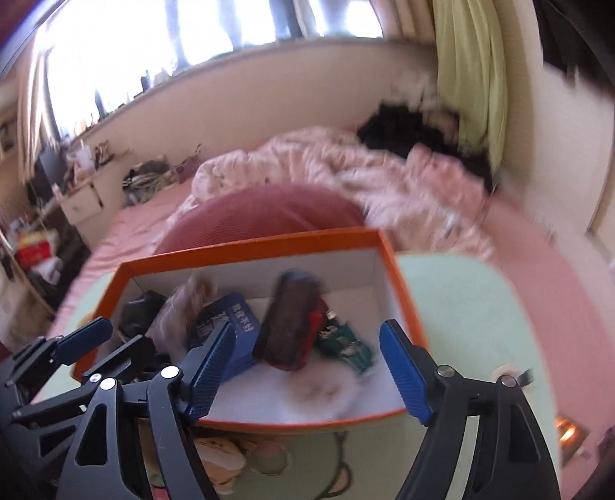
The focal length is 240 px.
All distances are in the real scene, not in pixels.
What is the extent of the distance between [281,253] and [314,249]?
0.092 ft

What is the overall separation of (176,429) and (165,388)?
0.067 feet

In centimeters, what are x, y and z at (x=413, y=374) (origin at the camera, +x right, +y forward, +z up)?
(4.2, 7.9, -4.6)

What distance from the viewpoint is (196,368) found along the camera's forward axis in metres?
0.074

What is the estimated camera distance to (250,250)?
0.639 feet

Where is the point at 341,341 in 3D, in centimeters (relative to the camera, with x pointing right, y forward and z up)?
(2.7, 17.8, -6.5)

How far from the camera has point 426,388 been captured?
7.0 cm

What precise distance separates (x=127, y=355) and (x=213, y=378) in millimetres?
72

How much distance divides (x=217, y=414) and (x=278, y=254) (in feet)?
0.475

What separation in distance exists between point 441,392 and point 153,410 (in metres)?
0.098

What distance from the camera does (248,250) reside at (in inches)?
7.64

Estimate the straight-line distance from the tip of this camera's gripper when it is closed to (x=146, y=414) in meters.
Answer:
0.096

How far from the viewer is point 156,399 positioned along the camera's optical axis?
0.176 ft

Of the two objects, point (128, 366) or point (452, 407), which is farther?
point (128, 366)

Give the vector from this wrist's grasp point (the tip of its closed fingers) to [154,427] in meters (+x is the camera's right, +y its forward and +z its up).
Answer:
(-0.044, -0.087, -0.010)

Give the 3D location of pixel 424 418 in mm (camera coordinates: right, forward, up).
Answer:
(42, 63, -57)

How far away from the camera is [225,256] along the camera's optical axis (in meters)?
0.196

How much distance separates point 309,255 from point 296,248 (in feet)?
0.044

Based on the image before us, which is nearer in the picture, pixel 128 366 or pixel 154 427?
pixel 154 427

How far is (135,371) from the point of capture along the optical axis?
10.1cm

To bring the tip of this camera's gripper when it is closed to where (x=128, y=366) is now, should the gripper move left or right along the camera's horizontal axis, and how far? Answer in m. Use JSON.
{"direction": "left", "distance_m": 0.103}

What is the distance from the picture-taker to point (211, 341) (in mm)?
92

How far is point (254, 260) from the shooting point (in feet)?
0.659
